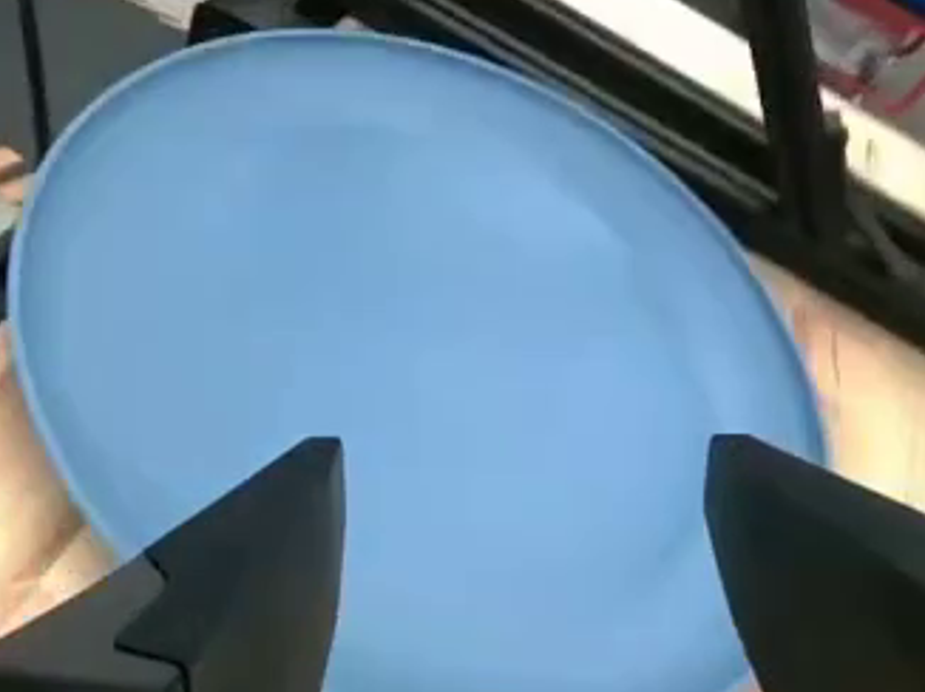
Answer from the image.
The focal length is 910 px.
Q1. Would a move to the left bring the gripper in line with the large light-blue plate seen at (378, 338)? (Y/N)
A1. Y

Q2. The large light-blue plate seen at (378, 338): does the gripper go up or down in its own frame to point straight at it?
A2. down

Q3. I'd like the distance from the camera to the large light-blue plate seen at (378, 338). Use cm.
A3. 28.4 centimetres

